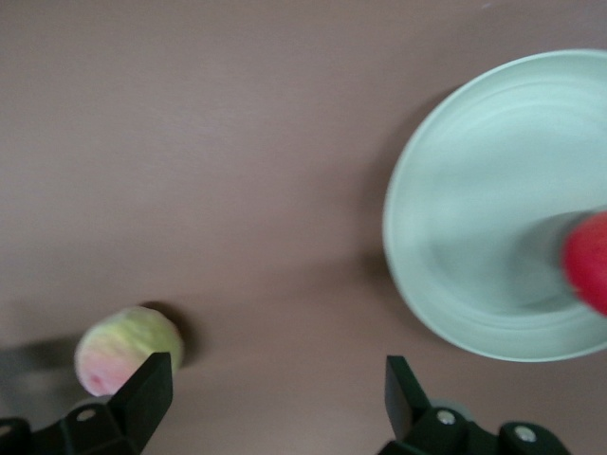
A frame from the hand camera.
Query: Were the fruit at x=119, y=343 moved across to the gripper's other side, would it appear right of the gripper in the image?
Result: yes
Query: If the pale green plate at x=505, y=165 gets towed away from the middle of the image, which side goes last, right or left?
Result: left
